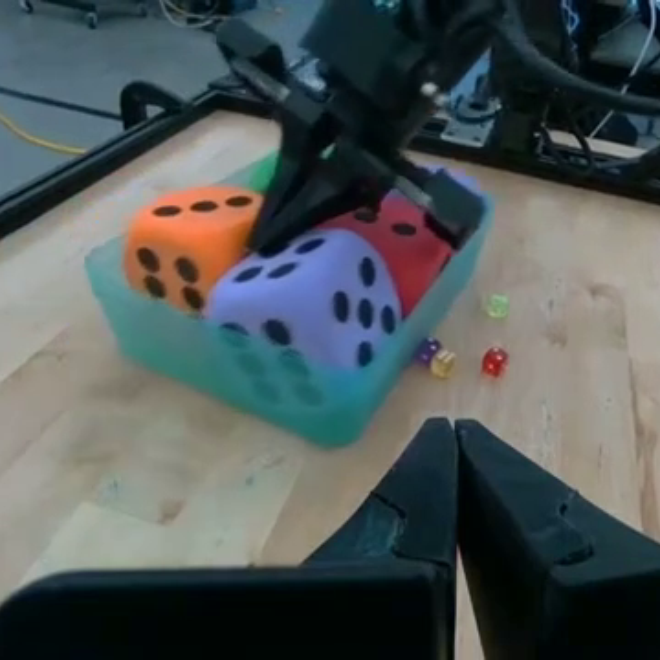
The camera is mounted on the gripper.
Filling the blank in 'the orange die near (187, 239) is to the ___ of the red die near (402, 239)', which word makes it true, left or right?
left
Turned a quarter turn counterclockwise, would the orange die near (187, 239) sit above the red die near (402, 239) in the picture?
no
